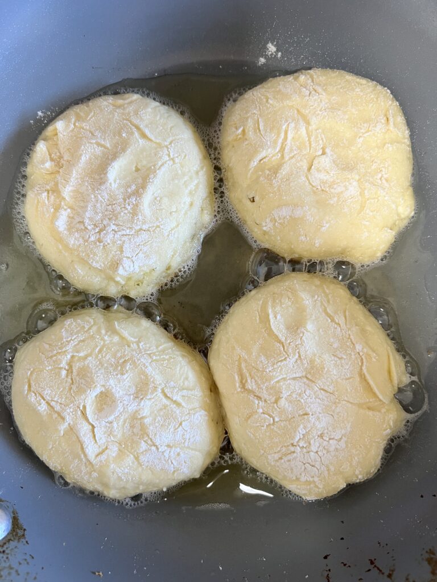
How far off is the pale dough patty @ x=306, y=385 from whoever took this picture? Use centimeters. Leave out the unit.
24.1
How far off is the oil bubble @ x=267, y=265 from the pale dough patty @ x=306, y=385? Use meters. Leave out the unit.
0.066
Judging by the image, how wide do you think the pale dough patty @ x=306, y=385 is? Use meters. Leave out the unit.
0.089
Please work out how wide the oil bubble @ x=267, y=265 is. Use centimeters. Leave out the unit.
1.5
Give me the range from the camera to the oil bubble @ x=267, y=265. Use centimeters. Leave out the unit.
28.2
